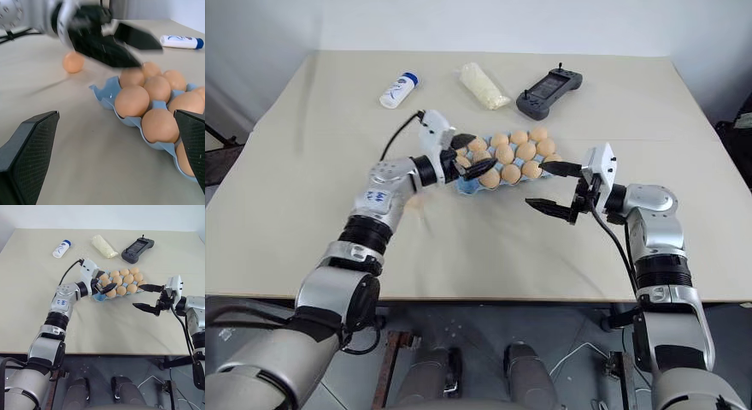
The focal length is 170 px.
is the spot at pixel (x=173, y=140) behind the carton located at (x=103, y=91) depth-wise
No.
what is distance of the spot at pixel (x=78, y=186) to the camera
162 mm.
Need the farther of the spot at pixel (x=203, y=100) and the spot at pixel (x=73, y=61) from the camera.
The spot at pixel (x=73, y=61).
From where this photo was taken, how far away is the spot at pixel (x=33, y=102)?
263 mm.
